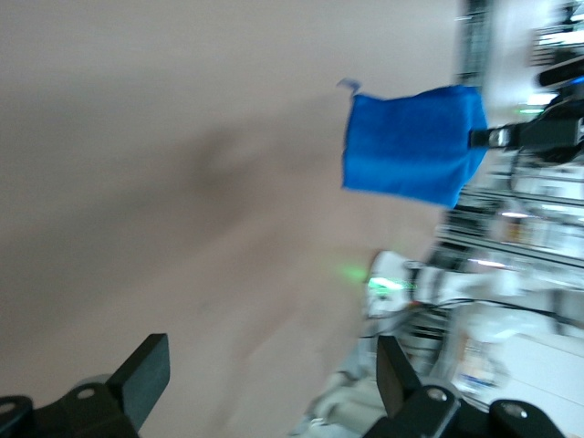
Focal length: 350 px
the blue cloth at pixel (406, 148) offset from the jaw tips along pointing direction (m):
0.258
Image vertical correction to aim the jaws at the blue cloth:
up
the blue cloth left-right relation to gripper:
right
